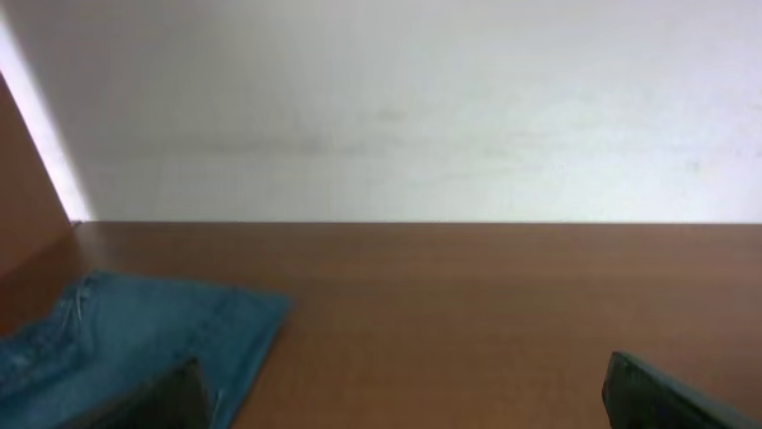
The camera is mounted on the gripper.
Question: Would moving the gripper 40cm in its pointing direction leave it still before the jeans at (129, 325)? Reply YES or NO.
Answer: NO

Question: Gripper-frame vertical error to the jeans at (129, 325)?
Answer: down: 18.2cm

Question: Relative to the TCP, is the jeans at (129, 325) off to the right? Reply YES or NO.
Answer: NO

